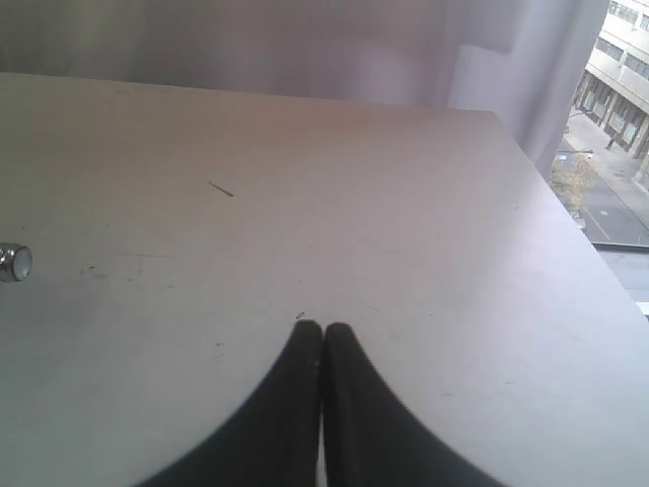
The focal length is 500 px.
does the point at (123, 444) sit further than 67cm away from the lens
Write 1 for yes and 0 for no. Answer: 0
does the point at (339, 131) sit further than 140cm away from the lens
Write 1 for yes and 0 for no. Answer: 0
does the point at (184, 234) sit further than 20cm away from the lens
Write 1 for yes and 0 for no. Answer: 1
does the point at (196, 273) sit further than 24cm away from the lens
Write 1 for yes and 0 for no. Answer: 1
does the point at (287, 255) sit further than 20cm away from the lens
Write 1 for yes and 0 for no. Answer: 1
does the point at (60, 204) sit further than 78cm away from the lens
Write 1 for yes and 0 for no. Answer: 0
